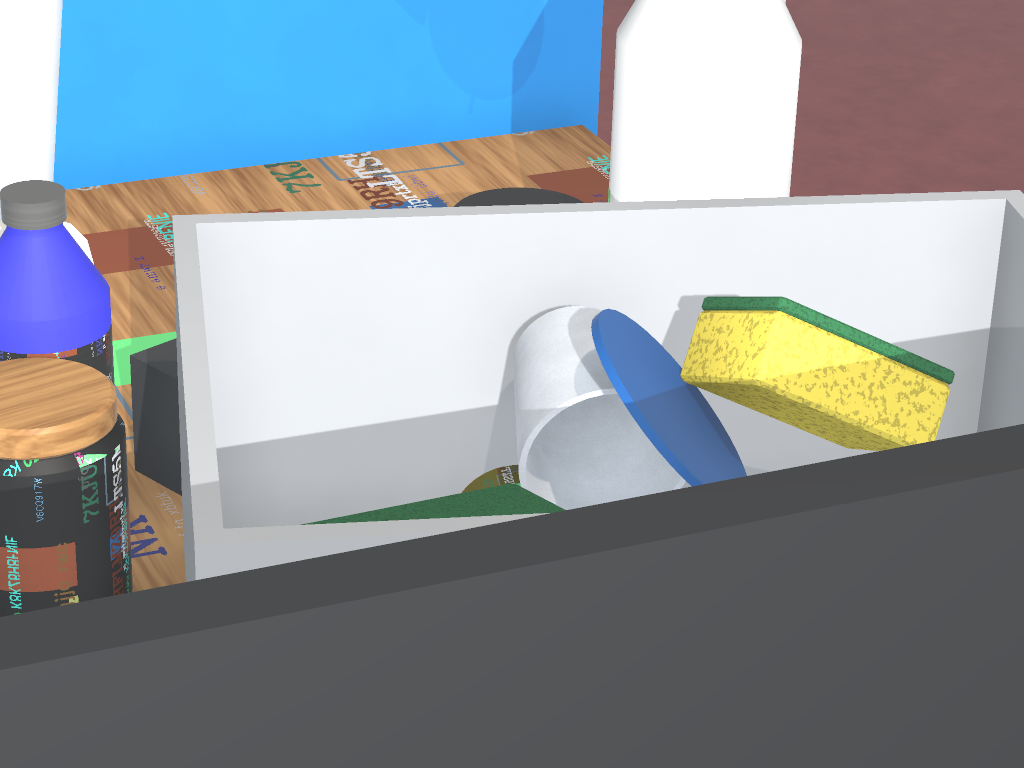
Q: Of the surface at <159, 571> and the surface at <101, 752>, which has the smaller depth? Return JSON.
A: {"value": "surface at <101, 752>"}
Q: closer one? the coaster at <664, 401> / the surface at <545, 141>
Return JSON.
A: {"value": "coaster at <664, 401>"}
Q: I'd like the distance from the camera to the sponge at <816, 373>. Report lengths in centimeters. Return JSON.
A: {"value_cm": 104.5}
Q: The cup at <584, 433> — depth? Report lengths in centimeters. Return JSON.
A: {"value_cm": 113.8}
